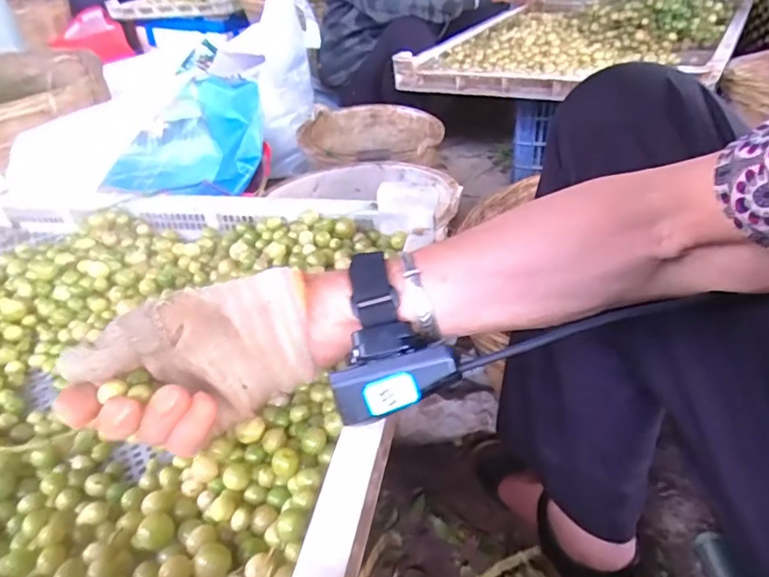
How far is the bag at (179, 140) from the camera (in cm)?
81.3
